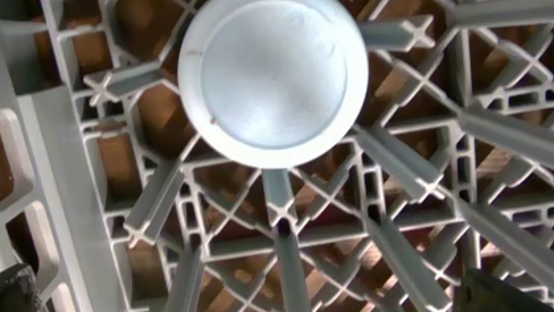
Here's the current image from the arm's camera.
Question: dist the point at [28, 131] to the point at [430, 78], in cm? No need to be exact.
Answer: 20 cm

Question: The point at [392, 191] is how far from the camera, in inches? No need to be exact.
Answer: 10 in

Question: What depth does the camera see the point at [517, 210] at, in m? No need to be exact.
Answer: 0.25 m

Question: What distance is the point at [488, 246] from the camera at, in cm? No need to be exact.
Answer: 26 cm

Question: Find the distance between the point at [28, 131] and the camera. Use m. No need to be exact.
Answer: 0.17 m

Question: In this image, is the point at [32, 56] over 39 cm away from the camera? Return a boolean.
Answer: false

